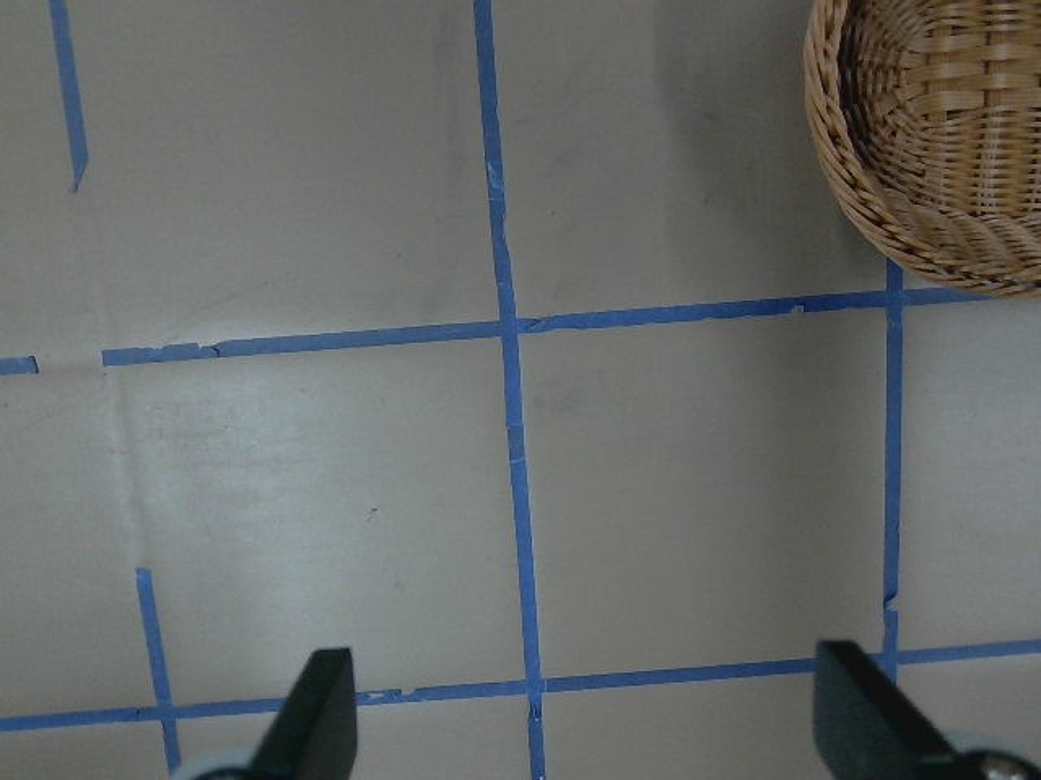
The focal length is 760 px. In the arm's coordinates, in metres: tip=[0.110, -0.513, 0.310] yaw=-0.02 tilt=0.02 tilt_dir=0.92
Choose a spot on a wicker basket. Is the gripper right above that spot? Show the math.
Wicker basket: at (923, 88)
Spot straight below the gripper: (539, 433)
Error right in the image ≈ 0.221 m
Error up in the image ≈ 0.198 m
Image right, in the arm's axes = (cos(yaw), sin(yaw)) = (cos(-0.02), sin(-0.02)) = (1.000, -0.020)
Image up, in the arm's axes = (-sin(yaw), cos(yaw)) = (0.020, 1.000)
Move = error right * image right + error up * image up = 0.221 * (1.000, -0.020) + 0.198 * (0.020, 1.000) = (0.225, 0.194) m
New position = tip + move = (0.110, -0.513) + (0.225, 0.194) = (0.335, -0.319) m
Distance to move = sqrt(0.225^2 + 0.194^2) = 0.297 m
Lined up (within 0.02 m)? 0.297 >= 0.02, so no
